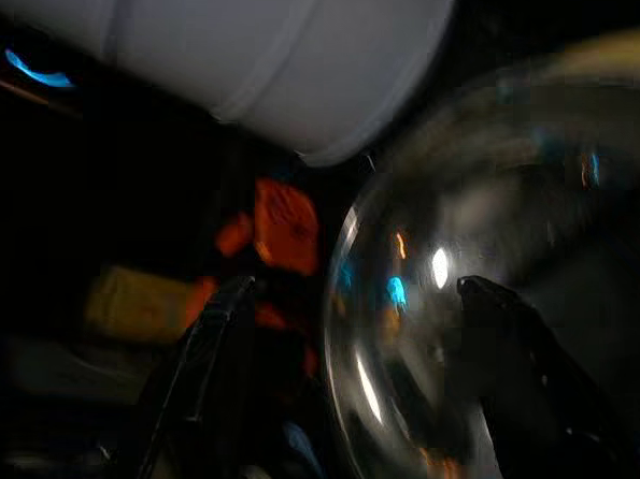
Question: which is nearer, the spot at (x=538, y=107) or the spot at (x=428, y=246)
Answer: The spot at (x=538, y=107).

Question: which is nearer, the spot at (x=138, y=368) or the spot at (x=370, y=256)
Answer: The spot at (x=370, y=256).

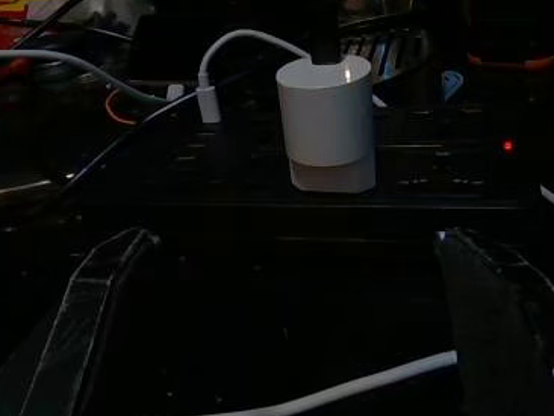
Question: which is nearer, the spot at (x=391, y=144) or the spot at (x=26, y=215)
Answer: The spot at (x=391, y=144).

Question: which is nearer, the spot at (x=530, y=356) or the spot at (x=0, y=127)
Answer: The spot at (x=530, y=356).

